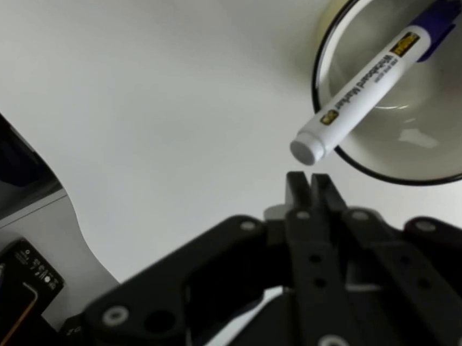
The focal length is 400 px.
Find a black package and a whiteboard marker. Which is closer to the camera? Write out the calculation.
Black package: at (10, 280), depth ≈ 53.8 cm
Whiteboard marker: at (365, 84), depth ≈ 16.0 cm
Compare the depths: 16.0 < 53.8
Closer: whiteboard marker
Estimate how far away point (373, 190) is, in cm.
28.7
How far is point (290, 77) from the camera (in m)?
0.26
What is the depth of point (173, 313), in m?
0.09
